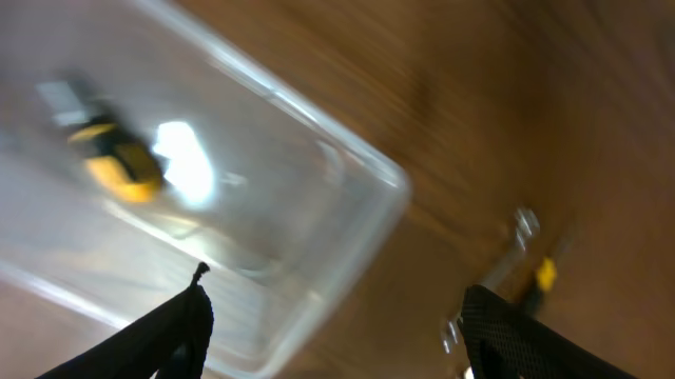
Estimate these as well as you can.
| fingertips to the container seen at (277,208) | 226 mm |
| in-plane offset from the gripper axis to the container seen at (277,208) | left 53 mm, down 77 mm |
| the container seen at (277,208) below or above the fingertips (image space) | above |
